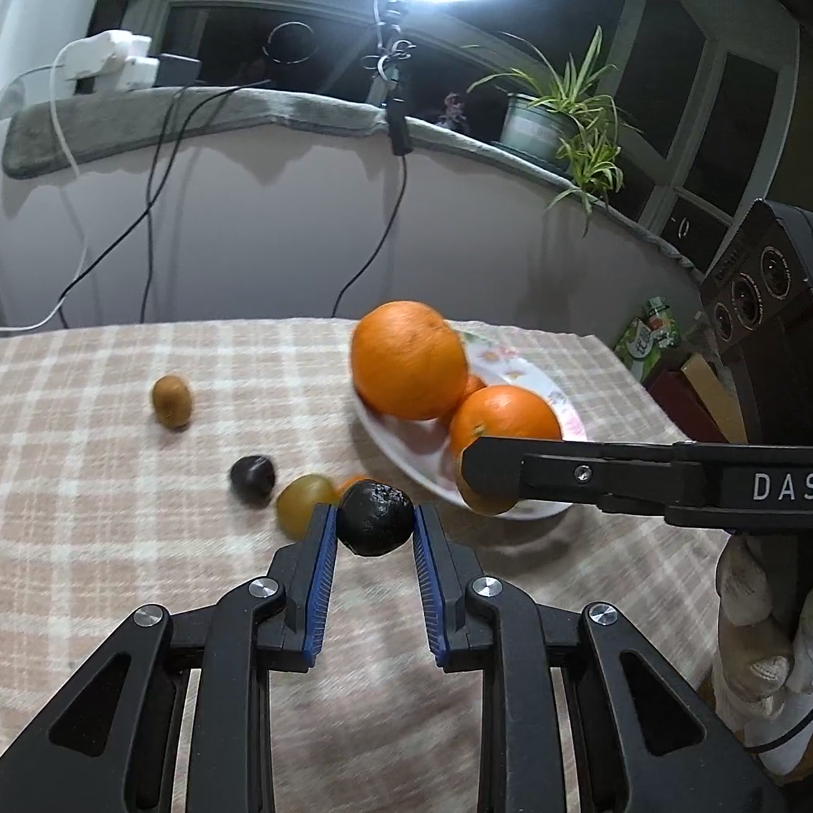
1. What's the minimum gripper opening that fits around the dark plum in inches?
0.9 inches.
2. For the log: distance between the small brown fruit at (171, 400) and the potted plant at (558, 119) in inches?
24.9 inches.
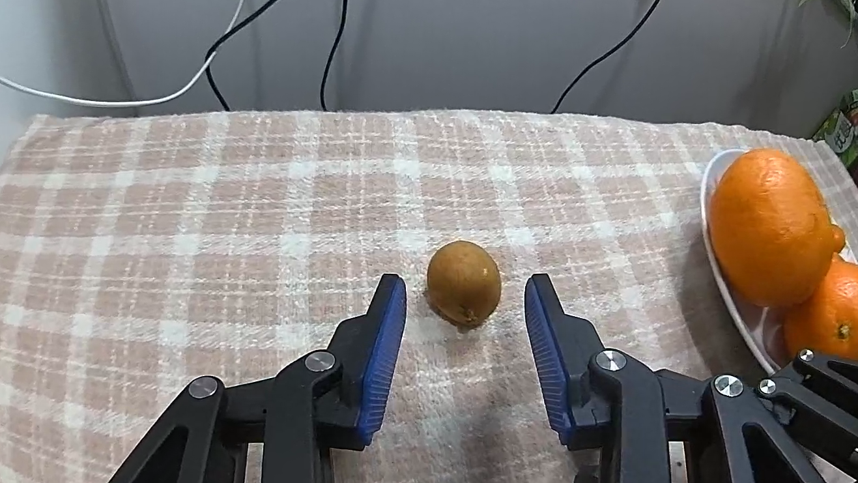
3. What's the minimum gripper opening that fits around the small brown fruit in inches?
1.2 inches.
